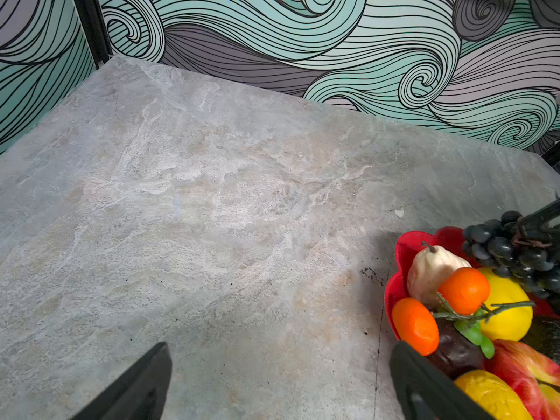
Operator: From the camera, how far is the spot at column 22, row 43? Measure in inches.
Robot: 14.4in
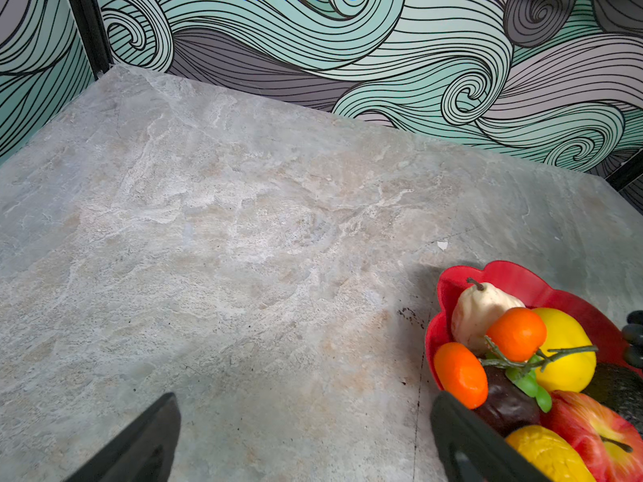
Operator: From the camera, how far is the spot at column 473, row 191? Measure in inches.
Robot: 20.4in
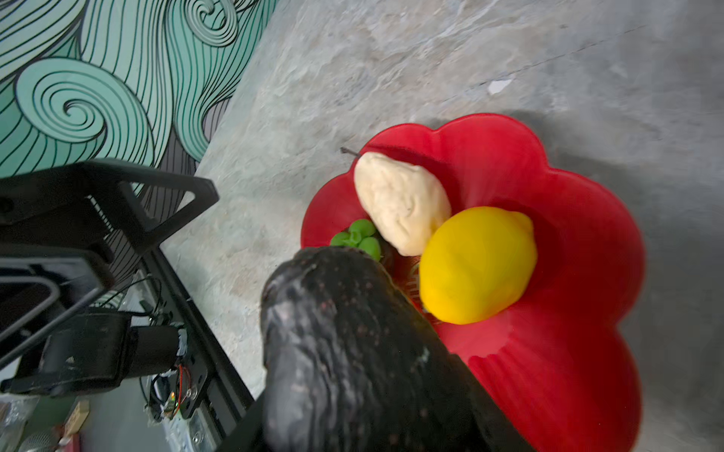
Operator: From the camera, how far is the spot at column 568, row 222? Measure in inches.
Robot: 6.2in
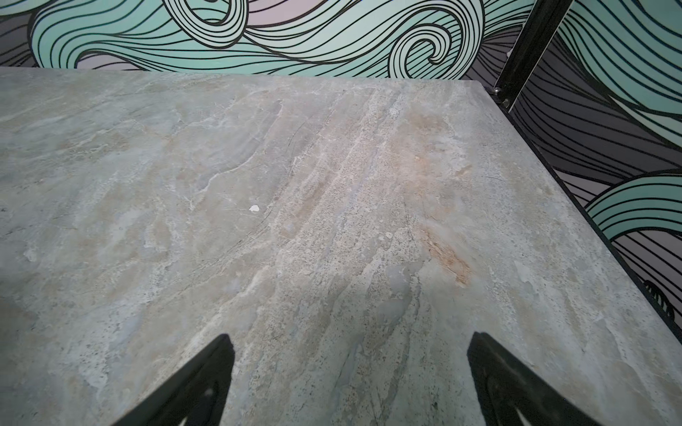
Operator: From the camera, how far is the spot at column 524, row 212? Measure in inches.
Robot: 9.1in
